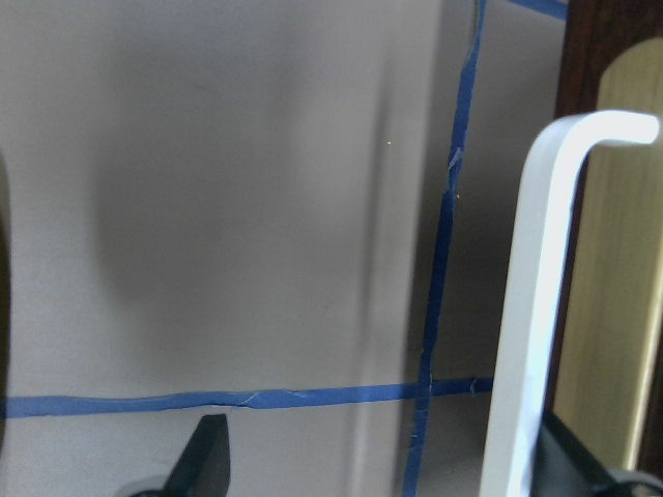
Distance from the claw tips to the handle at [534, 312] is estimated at 0.07 meters.
